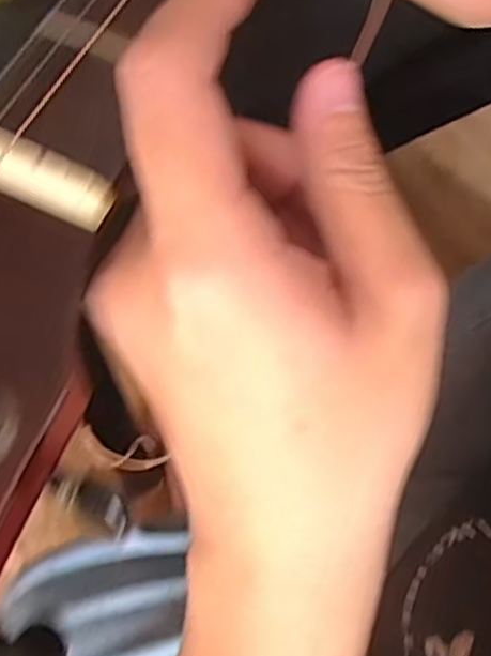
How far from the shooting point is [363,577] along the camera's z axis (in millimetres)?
189

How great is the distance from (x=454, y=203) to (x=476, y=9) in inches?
25.65

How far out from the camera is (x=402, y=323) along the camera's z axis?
17.5 cm

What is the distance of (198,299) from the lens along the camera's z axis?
15.8cm

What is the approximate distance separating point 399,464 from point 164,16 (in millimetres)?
121

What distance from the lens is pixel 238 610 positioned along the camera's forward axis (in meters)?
0.198

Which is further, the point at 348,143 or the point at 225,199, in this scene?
the point at 348,143

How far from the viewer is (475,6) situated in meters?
0.231

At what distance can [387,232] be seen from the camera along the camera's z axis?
7.07 inches

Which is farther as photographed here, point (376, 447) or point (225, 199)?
point (376, 447)

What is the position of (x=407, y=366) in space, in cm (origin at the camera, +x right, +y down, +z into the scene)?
(4.0, 0.9, 17.7)

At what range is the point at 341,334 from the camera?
0.550ft

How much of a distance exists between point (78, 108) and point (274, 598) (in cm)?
13.5

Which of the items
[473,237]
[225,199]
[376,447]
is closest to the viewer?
[225,199]

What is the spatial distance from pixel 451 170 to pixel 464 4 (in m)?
0.663

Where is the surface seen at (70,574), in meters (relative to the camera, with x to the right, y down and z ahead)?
(-0.116, 0.164, 0.508)

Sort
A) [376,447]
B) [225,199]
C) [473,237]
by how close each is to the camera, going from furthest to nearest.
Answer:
1. [473,237]
2. [376,447]
3. [225,199]

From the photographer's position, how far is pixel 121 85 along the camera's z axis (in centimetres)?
16.0

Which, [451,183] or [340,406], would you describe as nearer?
[340,406]

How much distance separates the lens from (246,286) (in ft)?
0.517

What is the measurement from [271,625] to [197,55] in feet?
0.466

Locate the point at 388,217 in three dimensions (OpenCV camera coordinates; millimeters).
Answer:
(37, -28, 181)

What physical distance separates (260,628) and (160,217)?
0.363 ft
